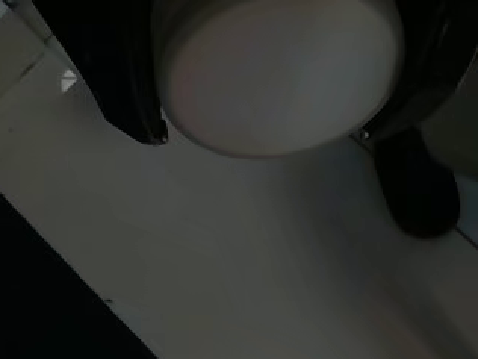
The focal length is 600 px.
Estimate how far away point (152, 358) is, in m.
0.604
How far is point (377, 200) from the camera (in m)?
0.617
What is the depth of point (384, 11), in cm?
7.2
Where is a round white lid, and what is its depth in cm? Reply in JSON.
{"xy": [274, 44], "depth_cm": 7.2}
